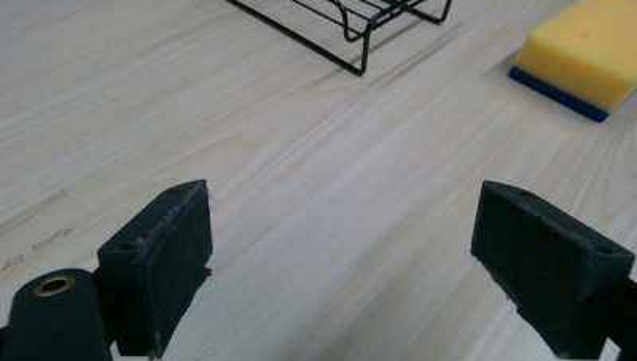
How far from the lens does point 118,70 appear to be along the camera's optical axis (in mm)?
260

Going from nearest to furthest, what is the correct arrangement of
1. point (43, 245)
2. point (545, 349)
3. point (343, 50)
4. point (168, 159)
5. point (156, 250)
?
1. point (156, 250)
2. point (545, 349)
3. point (43, 245)
4. point (168, 159)
5. point (343, 50)

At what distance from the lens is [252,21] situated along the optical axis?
0.302 meters

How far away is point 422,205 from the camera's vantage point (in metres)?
0.190

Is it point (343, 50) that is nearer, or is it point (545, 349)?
point (545, 349)

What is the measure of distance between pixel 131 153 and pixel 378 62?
18.6 centimetres

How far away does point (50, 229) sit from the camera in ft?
0.588

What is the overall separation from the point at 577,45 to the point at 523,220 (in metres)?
0.210

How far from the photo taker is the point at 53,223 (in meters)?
0.182

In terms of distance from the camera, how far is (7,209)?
187mm

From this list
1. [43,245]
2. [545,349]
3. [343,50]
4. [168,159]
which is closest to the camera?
[545,349]

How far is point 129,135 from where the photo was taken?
0.722ft

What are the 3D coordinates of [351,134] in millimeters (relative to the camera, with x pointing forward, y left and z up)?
(222, -21, 30)

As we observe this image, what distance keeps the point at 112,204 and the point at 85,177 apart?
2.9cm

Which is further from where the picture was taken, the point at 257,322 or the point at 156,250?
the point at 257,322

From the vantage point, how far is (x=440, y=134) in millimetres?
222

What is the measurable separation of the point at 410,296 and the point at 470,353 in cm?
3.2

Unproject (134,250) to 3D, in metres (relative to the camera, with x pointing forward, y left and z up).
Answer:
(0.063, 0.034, -0.013)

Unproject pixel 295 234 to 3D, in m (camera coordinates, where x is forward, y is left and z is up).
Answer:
(0.179, 0.012, -0.028)

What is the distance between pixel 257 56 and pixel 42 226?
0.598 ft

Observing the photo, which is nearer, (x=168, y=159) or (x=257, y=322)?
(x=257, y=322)

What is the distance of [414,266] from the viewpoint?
16.9cm

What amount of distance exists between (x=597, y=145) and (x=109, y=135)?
0.310 meters
